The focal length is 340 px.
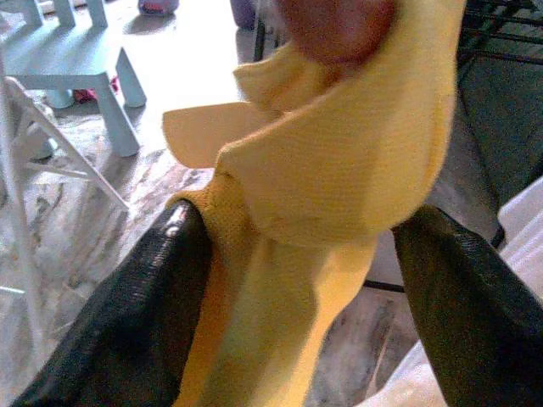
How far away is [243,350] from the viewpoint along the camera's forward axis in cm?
8.9

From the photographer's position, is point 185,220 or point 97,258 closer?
point 185,220

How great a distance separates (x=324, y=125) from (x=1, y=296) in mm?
988

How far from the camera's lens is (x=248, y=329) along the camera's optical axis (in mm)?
89

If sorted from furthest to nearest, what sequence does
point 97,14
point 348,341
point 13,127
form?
point 97,14, point 348,341, point 13,127

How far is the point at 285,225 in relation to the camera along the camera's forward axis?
77 mm

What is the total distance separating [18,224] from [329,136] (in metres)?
0.663

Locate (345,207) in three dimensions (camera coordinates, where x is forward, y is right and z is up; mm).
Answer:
(67, 15, -2)

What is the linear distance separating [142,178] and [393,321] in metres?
0.783

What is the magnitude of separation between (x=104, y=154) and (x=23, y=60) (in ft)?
1.012

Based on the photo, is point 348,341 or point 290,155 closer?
point 290,155

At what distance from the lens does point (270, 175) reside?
0.236ft

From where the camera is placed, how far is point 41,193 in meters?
0.951

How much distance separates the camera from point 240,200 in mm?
83

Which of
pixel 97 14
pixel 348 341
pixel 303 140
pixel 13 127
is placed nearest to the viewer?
pixel 303 140

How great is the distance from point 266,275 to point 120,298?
3.8cm

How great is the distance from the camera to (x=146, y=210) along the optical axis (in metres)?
0.943

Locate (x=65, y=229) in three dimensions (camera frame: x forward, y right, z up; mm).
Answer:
(890, -536, -82)

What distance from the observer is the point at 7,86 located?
0.490 metres

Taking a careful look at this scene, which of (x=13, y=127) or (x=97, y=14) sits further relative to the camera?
(x=97, y=14)

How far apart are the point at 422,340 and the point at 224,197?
5.9 centimetres

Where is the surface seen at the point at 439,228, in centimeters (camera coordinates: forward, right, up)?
(7.4, 3.7, -0.7)

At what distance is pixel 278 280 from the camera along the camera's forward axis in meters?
0.087
